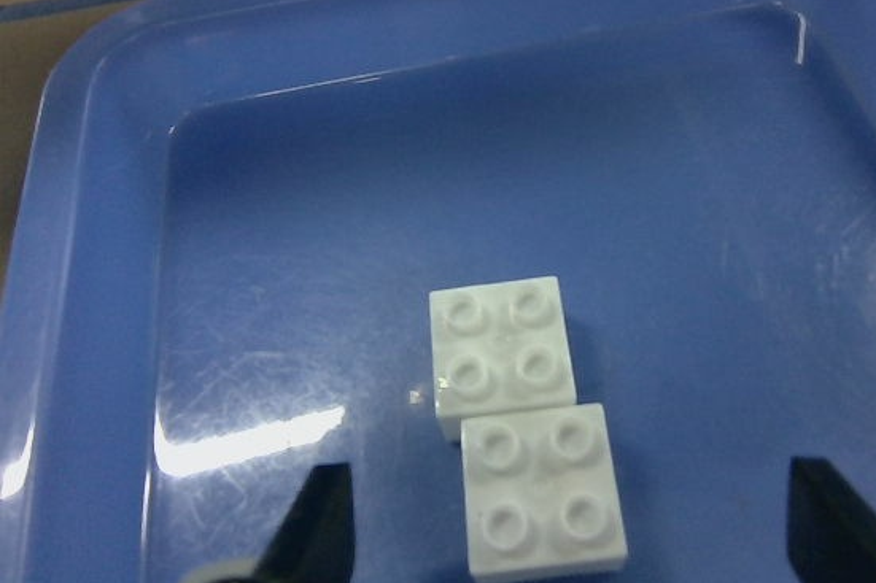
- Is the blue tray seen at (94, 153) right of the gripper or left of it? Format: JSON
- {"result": "left"}
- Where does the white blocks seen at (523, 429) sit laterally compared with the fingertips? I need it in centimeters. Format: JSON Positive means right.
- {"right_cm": -1}
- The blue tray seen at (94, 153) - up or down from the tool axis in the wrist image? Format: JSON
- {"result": "up"}
